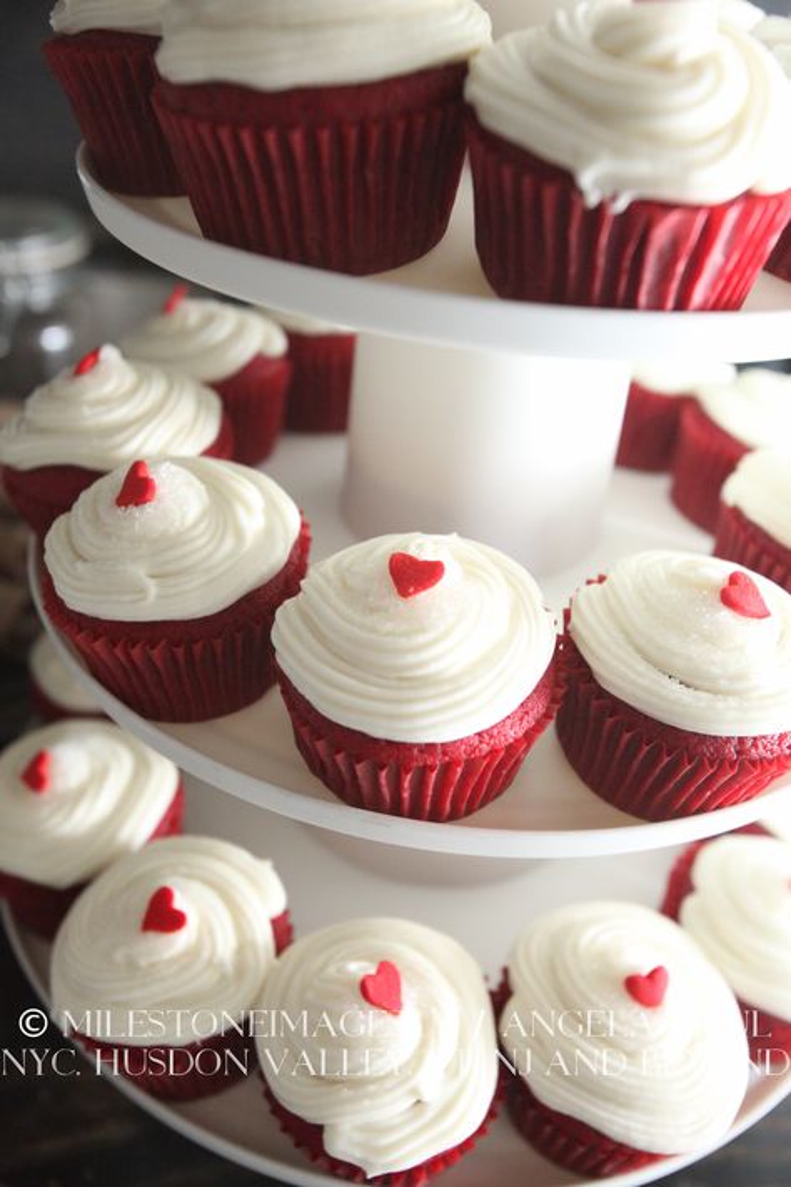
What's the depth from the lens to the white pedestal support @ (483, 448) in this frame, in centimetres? Somewhere near 44.5 cm.
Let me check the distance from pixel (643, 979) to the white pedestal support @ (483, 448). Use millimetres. Somewhere around 149 mm.
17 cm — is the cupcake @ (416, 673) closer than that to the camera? No
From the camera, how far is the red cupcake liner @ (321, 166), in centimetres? 36.8 cm or so.
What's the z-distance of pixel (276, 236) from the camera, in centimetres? Roughly 38.6 cm.
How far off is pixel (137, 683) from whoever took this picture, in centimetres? Roughly 42.5 cm.
